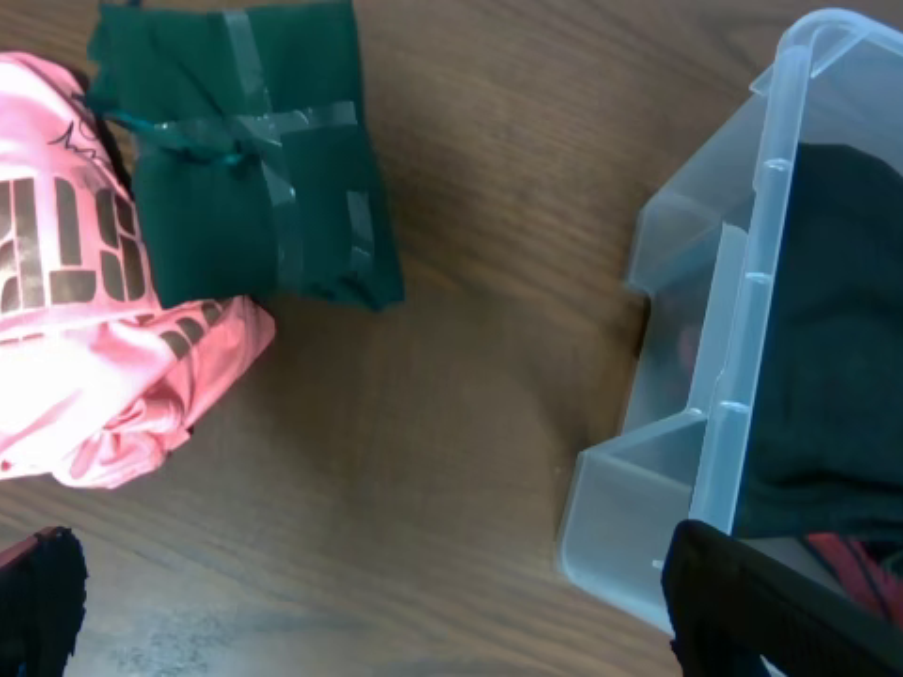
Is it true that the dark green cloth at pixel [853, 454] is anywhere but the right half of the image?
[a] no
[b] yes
[a] no
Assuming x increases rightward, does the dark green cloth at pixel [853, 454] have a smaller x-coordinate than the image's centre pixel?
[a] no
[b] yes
[a] no
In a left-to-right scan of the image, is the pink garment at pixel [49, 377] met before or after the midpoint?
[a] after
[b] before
[b] before
